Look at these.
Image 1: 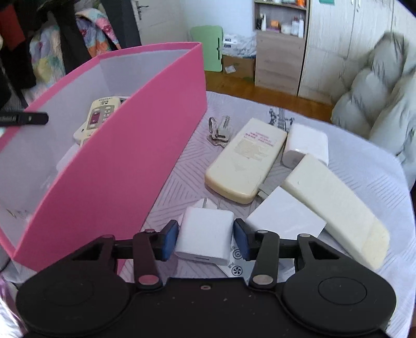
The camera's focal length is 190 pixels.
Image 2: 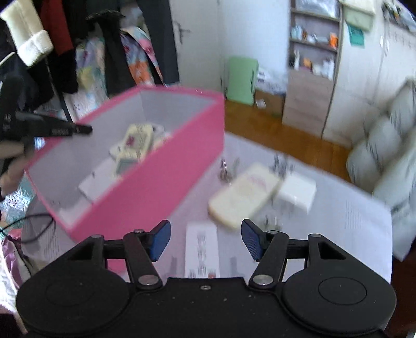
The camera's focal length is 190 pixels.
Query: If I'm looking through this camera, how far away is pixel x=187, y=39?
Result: Roughly 149.3 centimetres from the viewpoint.
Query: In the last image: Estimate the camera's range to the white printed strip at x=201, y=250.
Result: 22.5 centimetres, roughly.
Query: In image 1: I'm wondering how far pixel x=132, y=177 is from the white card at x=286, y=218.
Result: About 12.8 centimetres.
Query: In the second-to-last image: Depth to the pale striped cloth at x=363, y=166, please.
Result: Roughly 20.6 centimetres.
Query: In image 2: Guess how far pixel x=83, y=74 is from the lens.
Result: It's about 62.1 centimetres away.
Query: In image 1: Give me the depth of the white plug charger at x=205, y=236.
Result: About 12.5 centimetres from the camera.
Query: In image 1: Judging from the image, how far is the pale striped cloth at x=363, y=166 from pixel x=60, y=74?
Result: About 103.1 centimetres apart.
